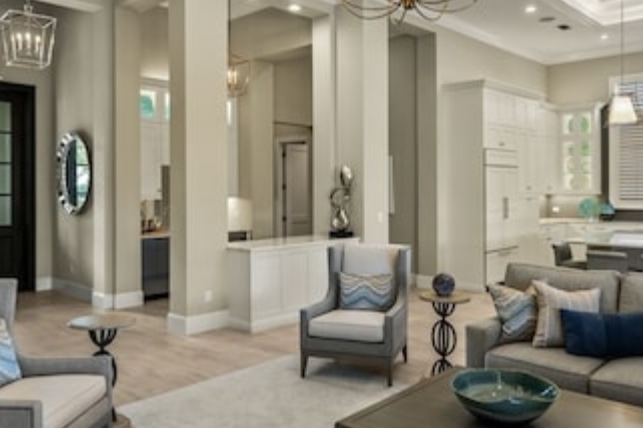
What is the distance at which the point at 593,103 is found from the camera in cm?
914

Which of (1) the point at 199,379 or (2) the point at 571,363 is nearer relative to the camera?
(2) the point at 571,363

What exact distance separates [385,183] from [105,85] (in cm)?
354

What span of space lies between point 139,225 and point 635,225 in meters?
7.10

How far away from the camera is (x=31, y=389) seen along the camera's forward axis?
2923 mm

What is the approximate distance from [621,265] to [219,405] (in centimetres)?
359

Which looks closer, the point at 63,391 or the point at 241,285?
the point at 63,391

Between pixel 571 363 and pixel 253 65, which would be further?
pixel 253 65

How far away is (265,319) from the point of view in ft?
18.9

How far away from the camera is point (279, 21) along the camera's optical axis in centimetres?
811

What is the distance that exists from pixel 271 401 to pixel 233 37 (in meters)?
6.39

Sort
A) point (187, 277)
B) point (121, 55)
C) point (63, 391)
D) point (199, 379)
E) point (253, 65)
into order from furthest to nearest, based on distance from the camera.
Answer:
point (253, 65), point (121, 55), point (187, 277), point (199, 379), point (63, 391)

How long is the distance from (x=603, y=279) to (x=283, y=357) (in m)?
2.57

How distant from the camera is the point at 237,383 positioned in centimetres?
424

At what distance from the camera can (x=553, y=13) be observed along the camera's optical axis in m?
7.20

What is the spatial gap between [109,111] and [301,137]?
3.25 m

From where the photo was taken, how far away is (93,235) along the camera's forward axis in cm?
727

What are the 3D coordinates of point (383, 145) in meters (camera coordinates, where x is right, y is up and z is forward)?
(0.76, 0.83, 6.87)

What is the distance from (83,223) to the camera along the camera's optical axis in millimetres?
7486

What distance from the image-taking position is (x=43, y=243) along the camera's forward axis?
813 centimetres

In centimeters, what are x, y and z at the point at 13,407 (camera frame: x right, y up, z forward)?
(-127, -80, 252)

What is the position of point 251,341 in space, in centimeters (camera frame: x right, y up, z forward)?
(-62, -116, 538)

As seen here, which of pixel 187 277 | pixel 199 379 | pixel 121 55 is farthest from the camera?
pixel 121 55
